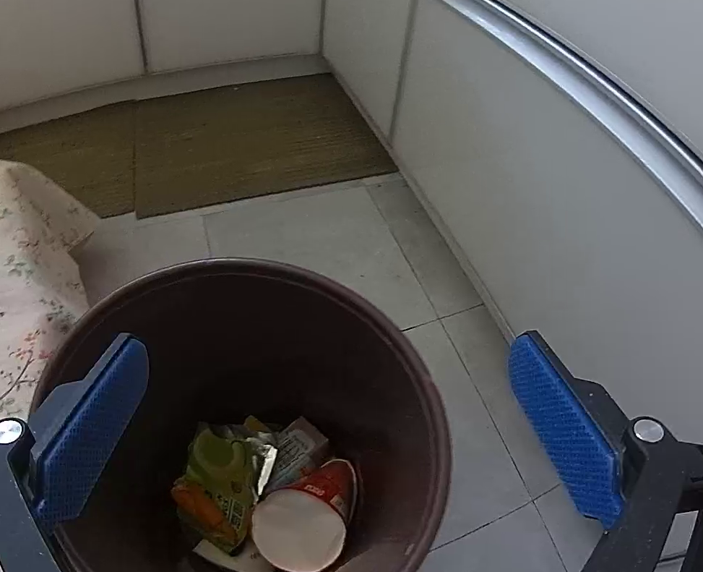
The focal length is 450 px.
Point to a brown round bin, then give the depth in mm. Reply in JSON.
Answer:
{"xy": [252, 322], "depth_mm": 342}

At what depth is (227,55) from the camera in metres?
0.86

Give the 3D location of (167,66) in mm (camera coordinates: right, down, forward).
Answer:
(-403, -470, 829)

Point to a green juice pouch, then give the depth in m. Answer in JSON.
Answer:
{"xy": [216, 488], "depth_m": 0.402}

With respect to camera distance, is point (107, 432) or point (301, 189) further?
point (301, 189)

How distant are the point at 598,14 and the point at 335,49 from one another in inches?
26.76

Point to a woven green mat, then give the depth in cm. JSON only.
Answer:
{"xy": [245, 141], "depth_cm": 83.9}

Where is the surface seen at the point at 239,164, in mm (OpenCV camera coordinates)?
(-211, -226, 799)

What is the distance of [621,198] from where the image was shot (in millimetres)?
321

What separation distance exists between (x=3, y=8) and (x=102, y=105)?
347 mm

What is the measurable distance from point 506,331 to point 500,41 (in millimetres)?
344

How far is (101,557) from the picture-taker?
21.0 centimetres

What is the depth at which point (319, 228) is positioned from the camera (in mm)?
725

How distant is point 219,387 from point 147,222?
1.320 feet

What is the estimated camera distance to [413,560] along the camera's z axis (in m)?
0.20

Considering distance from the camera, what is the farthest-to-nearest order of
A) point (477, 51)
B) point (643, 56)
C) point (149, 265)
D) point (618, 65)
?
point (149, 265), point (477, 51), point (618, 65), point (643, 56)

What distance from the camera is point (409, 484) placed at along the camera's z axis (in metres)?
0.28

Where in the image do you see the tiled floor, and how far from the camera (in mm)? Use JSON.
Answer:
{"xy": [317, 235], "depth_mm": 717}

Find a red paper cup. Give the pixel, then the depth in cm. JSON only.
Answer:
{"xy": [306, 517], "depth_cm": 38.3}

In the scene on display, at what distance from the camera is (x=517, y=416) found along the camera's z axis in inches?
22.07

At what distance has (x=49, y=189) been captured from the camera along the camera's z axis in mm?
498

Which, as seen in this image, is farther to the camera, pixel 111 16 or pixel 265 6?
pixel 265 6
